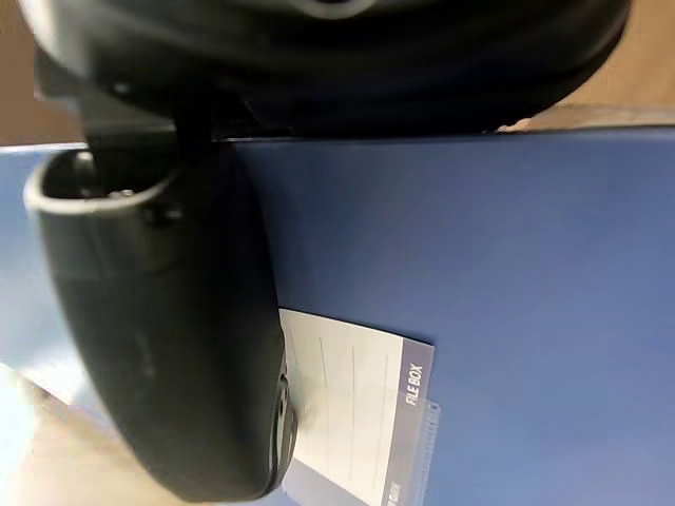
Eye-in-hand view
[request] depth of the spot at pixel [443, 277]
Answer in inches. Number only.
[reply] 2.9
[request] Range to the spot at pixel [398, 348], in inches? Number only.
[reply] 3.4
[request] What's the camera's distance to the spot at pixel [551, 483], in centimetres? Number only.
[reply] 8.7
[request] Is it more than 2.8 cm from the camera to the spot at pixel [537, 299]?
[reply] Yep.
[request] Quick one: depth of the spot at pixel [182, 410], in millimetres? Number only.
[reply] 63
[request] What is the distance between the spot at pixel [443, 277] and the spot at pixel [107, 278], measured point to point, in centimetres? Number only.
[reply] 6.4
